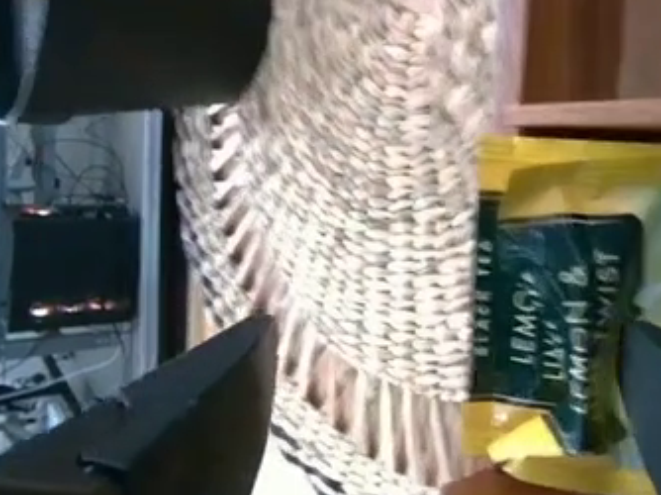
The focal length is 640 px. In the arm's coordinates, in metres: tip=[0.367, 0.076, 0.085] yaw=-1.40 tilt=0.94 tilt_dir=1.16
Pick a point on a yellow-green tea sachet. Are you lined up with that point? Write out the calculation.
Yellow-green tea sachet: at (616, 315)
Where the gripper would land, going straight down: (529, 349)
Offset right in the picture ≈ 0.015 m
Offset up in the picture ≈ 0.006 m
Picture right, in the arm's axes = (cos(yaw), sin(yaw)) = (cos(-1.40), sin(-1.40)) = (0.170, -0.985)
Picture up, in the arm's axes = (-sin(yaw), cos(yaw)) = (0.985, 0.170)
Move = offset right * picture right + offset up * picture up = 0.015 * (0.170, -0.985) + 0.006 * (0.985, 0.170) = (0.008, -0.014) m
Goal = tip + move = (0.367, 0.076) + (0.008, -0.014) = (0.375, 0.062) m
Distance to move = sqrt(0.008^2 + (-0.014)^2) = 0.016 m
Lined up (within 0.02 m)? 0.016 < 0.02, so yes
